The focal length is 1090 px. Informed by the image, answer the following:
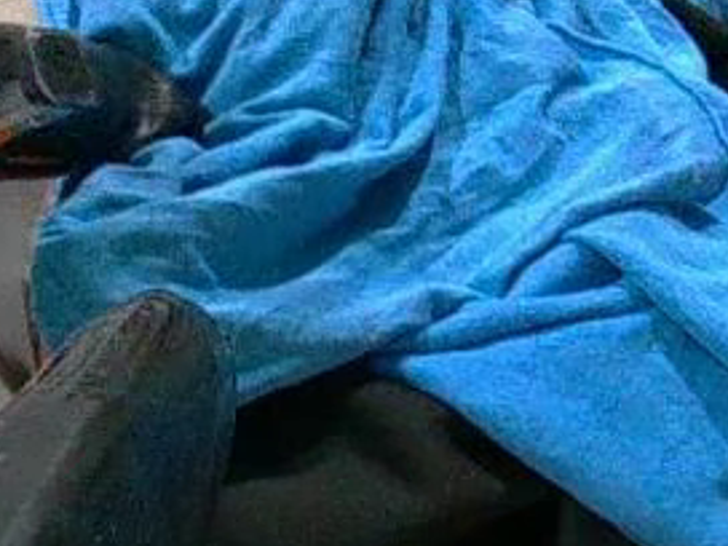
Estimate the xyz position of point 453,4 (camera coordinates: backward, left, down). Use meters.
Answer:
(-0.287, -0.024, -0.069)

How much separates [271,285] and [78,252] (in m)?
0.041

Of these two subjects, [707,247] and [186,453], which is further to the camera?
[707,247]

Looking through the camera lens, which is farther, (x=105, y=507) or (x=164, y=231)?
(x=164, y=231)

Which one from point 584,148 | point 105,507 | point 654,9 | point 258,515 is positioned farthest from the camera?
point 654,9

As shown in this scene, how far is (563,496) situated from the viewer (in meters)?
0.228

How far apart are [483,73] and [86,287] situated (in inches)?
4.31

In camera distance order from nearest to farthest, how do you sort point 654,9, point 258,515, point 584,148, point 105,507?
1. point 105,507
2. point 258,515
3. point 584,148
4. point 654,9

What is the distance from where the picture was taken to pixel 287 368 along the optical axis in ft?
0.749

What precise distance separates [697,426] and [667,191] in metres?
0.059

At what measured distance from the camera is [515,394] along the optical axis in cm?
22.6

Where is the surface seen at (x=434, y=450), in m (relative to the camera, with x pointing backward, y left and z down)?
(-0.227, -0.015, 0.037)

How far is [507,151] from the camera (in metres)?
0.265

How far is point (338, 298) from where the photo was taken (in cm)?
23.7

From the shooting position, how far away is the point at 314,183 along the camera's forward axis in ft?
0.810

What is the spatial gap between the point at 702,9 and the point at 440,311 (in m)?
0.188

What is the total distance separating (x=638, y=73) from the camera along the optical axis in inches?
11.18

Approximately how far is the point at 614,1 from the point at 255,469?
171mm

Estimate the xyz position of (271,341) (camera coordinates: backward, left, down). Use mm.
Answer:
(-228, 18, 14)

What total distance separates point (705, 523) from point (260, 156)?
0.415ft

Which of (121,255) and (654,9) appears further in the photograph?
(654,9)

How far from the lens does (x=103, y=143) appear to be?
25.9 cm

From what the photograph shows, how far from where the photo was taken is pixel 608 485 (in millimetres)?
221
